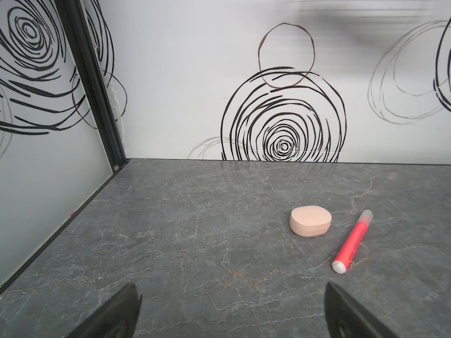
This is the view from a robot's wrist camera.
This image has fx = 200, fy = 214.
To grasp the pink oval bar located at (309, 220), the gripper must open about 5.8 cm.
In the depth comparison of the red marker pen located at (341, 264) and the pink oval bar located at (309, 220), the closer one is the red marker pen.
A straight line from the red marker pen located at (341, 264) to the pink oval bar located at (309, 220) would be 6.3 cm long.
